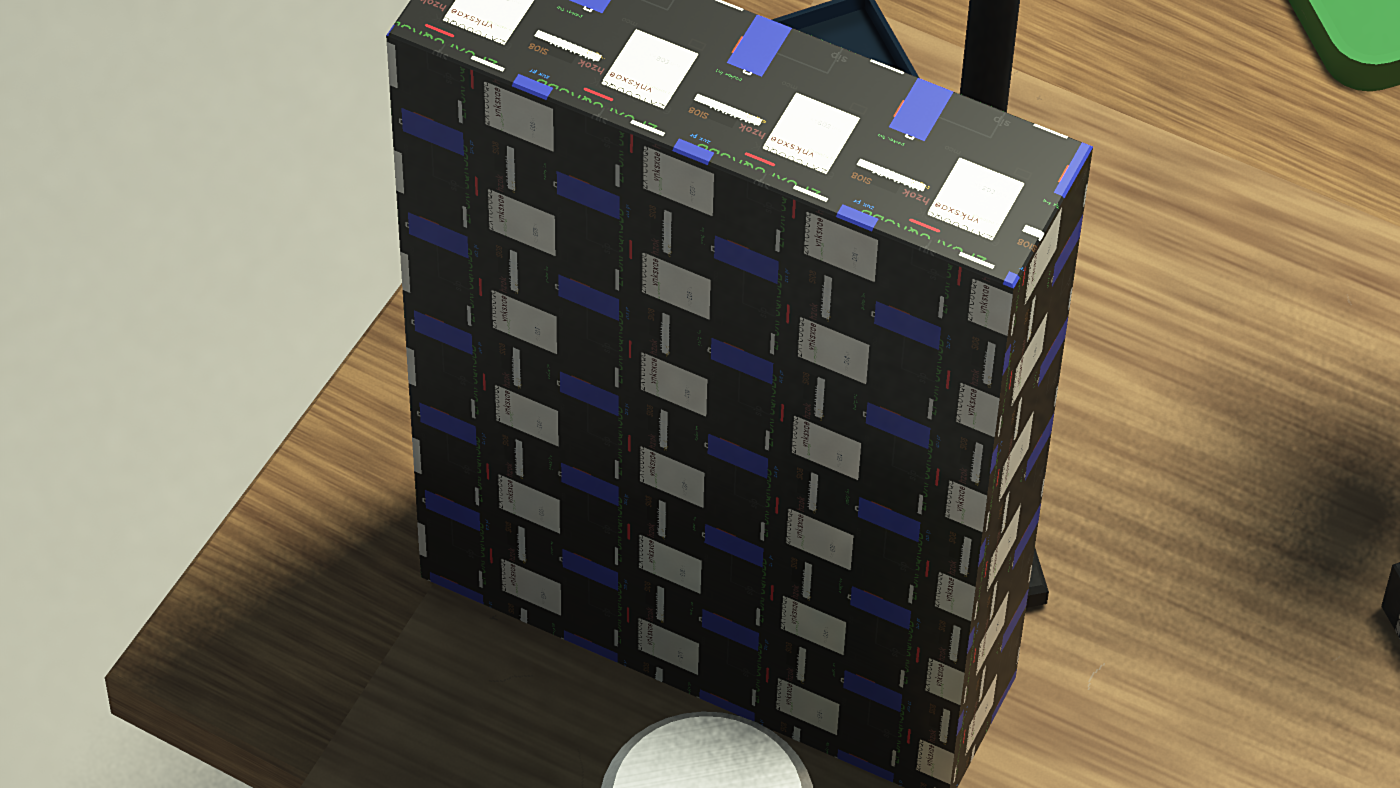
distance camera to the box at x=733, y=358	1.36m
depth of the spot at pixel x=1062, y=295	1.34m
the spot at pixel x=1149, y=102 z-depth	1.68m
the spot at pixel x=6, y=342 or the spot at pixel x=481, y=748 in front	the spot at pixel x=481, y=748
line length the spot at pixel x=481, y=748 to the box at x=733, y=358	0.22m
nearer of the spot at pixel x=199, y=133 and the spot at pixel x=632, y=6	the spot at pixel x=632, y=6
the spot at pixel x=523, y=440 depth	1.45m
